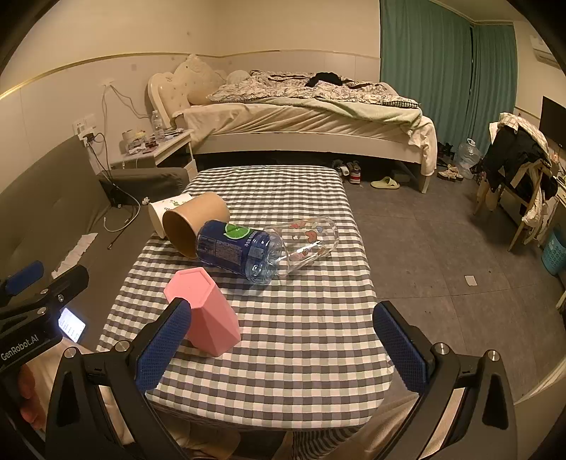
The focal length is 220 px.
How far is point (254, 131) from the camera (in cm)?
136.3
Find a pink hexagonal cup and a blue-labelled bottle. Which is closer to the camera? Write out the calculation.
Pink hexagonal cup: at (215, 328), depth ≈ 19.3 cm
Blue-labelled bottle: at (250, 253), depth ≈ 26.3 cm
Compare the depths: 19.3 < 26.3
Closer to the camera: pink hexagonal cup
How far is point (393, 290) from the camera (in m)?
0.866
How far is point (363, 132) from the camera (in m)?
1.281
